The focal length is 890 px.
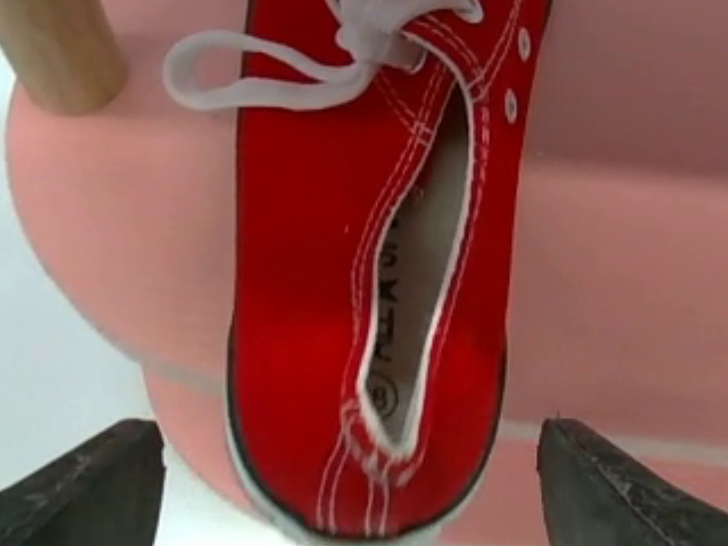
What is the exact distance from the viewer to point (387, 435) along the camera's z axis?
0.571ft

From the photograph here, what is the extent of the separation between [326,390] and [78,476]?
0.070m

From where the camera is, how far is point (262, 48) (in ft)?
0.735

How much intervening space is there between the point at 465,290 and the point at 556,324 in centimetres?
5.5

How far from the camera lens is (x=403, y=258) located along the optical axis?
0.189 m

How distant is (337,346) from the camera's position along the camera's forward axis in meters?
0.180

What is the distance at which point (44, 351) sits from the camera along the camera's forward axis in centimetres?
44.0

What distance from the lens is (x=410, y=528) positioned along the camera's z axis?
17.8 centimetres

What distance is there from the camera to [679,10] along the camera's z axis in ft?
0.928

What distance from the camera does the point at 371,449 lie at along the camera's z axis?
17.2cm

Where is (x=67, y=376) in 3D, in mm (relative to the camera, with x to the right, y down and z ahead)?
(-144, 51, 434)

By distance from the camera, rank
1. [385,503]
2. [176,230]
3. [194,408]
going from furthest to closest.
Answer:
[194,408], [176,230], [385,503]

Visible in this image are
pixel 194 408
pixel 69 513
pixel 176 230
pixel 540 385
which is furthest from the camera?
pixel 194 408

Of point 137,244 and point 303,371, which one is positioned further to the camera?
point 137,244

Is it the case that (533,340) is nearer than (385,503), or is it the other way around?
(385,503)

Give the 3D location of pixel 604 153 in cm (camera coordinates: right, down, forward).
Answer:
(6.9, -3.4, 25.7)

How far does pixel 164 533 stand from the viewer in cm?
39.8

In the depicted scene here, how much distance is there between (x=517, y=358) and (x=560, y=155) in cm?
6.5

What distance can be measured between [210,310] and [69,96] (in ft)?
0.253

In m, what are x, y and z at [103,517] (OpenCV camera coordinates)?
(-0.036, 0.034, 0.121)

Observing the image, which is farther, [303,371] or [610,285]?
[610,285]

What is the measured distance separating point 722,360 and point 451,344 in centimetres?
8.7

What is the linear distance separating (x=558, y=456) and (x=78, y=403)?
33.6cm
